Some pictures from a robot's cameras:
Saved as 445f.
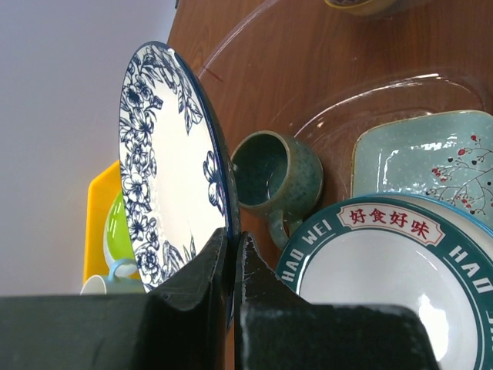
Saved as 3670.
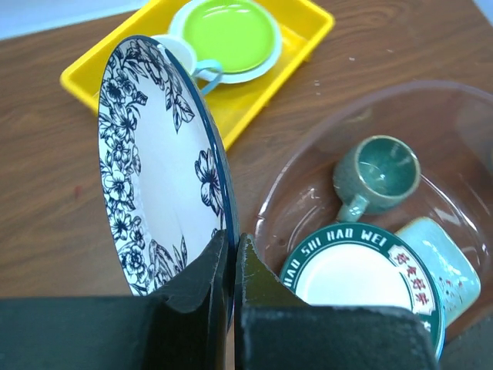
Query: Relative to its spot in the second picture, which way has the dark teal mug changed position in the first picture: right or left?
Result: left
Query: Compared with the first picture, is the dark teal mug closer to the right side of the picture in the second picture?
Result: yes
